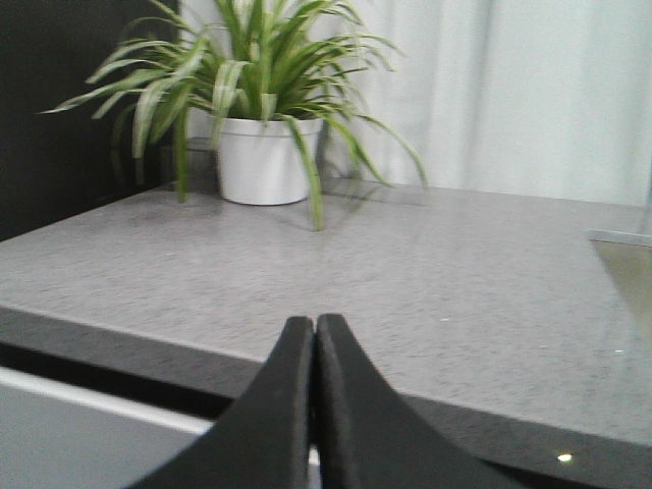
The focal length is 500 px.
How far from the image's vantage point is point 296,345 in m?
0.099

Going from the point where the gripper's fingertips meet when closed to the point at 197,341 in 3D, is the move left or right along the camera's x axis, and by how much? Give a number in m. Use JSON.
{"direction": "left", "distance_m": 0.091}

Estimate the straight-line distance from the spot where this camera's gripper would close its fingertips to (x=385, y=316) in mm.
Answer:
335

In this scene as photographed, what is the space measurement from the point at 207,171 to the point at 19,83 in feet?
1.119

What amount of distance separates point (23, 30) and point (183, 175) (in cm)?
26.8

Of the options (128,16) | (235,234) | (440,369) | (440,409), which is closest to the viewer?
(440,409)

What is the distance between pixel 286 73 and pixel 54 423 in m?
0.510

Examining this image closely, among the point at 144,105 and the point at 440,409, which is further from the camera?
the point at 144,105

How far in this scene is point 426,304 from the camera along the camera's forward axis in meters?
0.473

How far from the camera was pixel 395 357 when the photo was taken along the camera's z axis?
0.385 meters

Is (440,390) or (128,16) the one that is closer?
(440,390)

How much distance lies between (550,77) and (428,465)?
89.2 cm

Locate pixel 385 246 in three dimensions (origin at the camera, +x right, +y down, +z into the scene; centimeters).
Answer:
(9.0, 2.8, 62.0)

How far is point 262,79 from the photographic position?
696 millimetres

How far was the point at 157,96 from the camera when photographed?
56.0cm

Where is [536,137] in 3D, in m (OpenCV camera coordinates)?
(0.378, -0.146, 0.857)

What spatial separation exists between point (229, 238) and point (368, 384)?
55.3 cm

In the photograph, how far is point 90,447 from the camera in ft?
1.450

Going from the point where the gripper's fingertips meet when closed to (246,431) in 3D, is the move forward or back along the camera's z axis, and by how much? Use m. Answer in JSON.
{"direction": "back", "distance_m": 0.049}

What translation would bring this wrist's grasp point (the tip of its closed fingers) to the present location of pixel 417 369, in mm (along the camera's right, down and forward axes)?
(76, 77, 249)

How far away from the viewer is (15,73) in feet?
2.119

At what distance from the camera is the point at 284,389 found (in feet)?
0.273

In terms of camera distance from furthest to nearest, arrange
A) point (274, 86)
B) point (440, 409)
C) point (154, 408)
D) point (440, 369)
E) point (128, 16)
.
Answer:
point (128, 16)
point (274, 86)
point (154, 408)
point (440, 369)
point (440, 409)

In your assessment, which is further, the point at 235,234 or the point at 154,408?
the point at 235,234

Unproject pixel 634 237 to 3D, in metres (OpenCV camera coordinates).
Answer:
(0.437, 0.020, 0.690)

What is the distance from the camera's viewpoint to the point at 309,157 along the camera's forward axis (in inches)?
26.37

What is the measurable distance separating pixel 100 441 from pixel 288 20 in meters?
0.548
